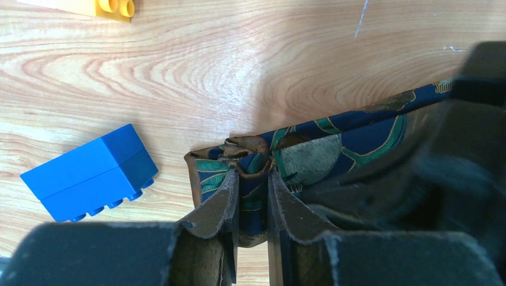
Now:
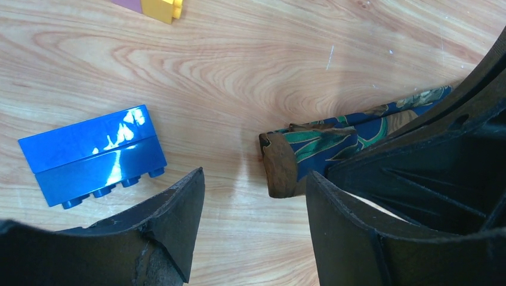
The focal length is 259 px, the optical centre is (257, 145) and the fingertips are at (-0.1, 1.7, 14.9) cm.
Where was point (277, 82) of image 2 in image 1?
[273, 71]
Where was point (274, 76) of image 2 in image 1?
[268, 63]
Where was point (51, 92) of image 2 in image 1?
[52, 116]
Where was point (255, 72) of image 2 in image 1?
[240, 62]
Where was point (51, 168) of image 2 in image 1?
[52, 194]
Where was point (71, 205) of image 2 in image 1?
[78, 219]
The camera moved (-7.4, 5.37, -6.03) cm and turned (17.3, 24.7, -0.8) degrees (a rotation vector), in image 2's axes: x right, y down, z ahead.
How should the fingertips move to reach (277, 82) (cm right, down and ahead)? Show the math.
Same point in image 1: (273, 71)
Lens distortion: small
Without the rotation = (273, 71) rotated by (-17.3, -24.7, 0.8) degrees = (158, 150)
Shift in x = 158 - 277 = -119 px
Pixels from centre = 158 - 257 = -99 px
Depth = (focal length * move right - pixels from centre * move ahead) / shift = (259 * (-7.4) - (-99) * (-6.03)) / (-119) = (-1916.6 - 596.97) / (-119) = -2513.57 / (-119) = 21.1 cm
Right of the camera = (x - centre x) * depth / focal length = (277 - 257) * 21.1 / 259 = 1.6 cm
Down from the camera = (y - centre y) * depth / focal length = (82 - 145) * 21.1 / 259 = -5.1 cm
From the fingertips = (right, down, depth) - fingertips = (1.6, -5.1, 21.1) - (-0.1, 1.7, 14.9) = (1.7, -6.8, 6.2) cm
Between the fingers? no
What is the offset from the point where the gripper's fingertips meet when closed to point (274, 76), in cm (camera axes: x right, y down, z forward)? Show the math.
Same point in image 1: (268, 63)
Lens distortion: small
Without the rotation = (268, 63) rotated by (-17.3, -24.7, 0.8) degrees = (153, 141)
Shift in x = 153 - 274 = -121 px
Pixels from centre = 153 - 257 = -104 px
Depth = (focal length * move right - pixels from centre * move ahead) / shift = (259 * (-7.4) - (-104) * (-6.03)) / (-121) = (-1916.6 - 627.12) / (-121) = -2543.72 / (-121) = 21.0 cm
Right of the camera = (x - centre x) * depth / focal length = (274 - 257) * 21.0 / 259 = 1.4 cm
Down from the camera = (y - centre y) * depth / focal length = (76 - 145) * 21.0 / 259 = -5.6 cm
From the fingertips = (right, down, depth) - fingertips = (1.4, -5.6, 21.0) - (-0.1, 1.7, 14.9) = (1.5, -7.3, 6.1) cm
Between the fingers? no
